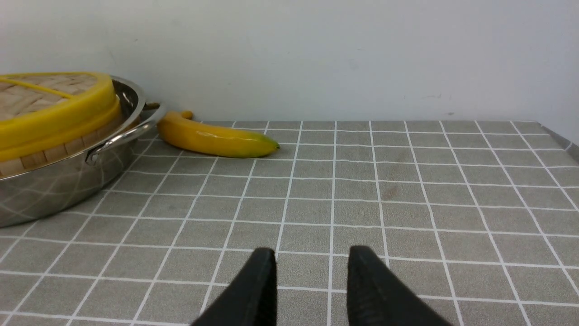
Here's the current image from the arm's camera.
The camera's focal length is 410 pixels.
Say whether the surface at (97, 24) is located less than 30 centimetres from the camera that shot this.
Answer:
No
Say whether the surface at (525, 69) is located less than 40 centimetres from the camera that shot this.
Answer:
No
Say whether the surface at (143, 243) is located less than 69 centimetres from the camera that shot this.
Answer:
Yes
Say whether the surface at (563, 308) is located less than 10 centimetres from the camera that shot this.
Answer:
No
